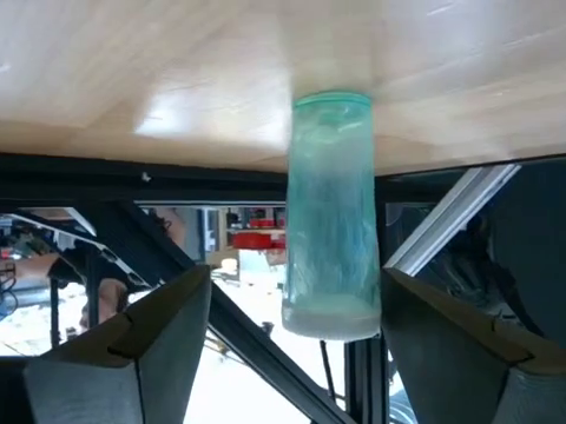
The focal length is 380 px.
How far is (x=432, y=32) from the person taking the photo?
6.6 cm

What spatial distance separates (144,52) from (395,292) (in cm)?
7.6

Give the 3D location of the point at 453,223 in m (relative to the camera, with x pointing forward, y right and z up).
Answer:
(0.296, 0.128, -0.009)

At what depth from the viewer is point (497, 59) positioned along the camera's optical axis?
7.9 cm

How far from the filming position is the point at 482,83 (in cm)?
9.4

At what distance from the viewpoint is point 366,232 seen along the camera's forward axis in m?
0.103

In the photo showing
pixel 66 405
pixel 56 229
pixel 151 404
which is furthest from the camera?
pixel 56 229

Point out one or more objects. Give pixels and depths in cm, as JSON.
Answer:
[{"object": "greenish translucent bottle", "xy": [330, 218], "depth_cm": 10.1}]

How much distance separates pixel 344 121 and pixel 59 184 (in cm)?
13.5

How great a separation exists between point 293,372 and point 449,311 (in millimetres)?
210

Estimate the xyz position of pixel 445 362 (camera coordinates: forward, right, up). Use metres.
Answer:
(0.074, 0.031, -0.029)

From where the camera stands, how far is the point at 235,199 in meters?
0.229

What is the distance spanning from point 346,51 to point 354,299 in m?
0.060

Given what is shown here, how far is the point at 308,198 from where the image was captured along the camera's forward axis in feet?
0.338

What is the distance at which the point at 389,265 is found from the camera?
321mm

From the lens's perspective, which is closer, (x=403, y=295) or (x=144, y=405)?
(x=144, y=405)

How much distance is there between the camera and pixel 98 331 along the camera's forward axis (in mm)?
64
